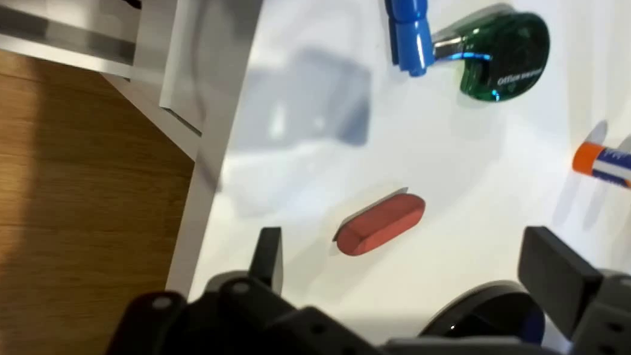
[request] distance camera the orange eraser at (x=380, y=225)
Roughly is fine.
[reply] The z-distance from the camera to the orange eraser at (x=380, y=225) is 10in.
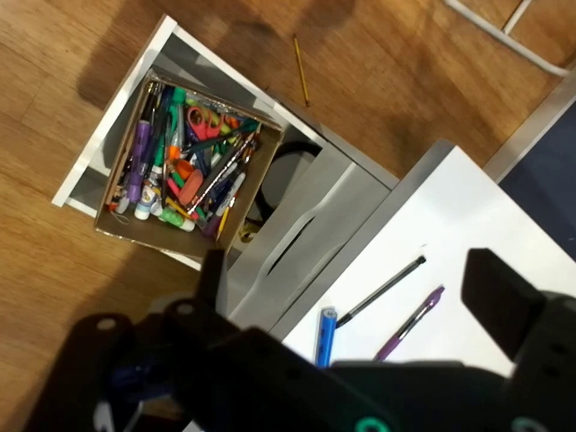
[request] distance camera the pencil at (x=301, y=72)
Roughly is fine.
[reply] The z-distance from the camera to the pencil at (x=301, y=72) is 45in.
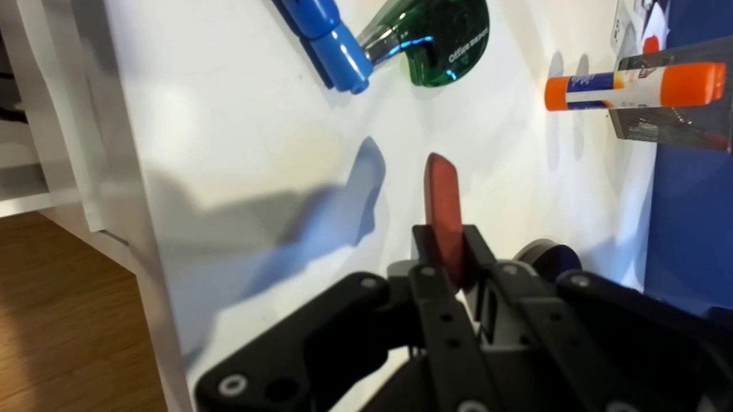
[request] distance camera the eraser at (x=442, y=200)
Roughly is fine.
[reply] The z-distance from the camera to the eraser at (x=442, y=200) is 6in.
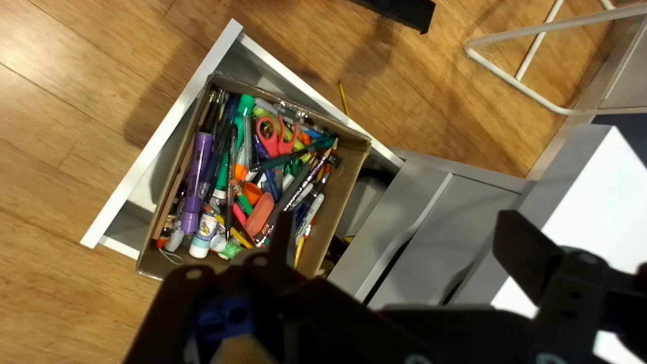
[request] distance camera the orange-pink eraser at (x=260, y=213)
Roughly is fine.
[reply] The z-distance from the camera to the orange-pink eraser at (x=260, y=213) is 18in.
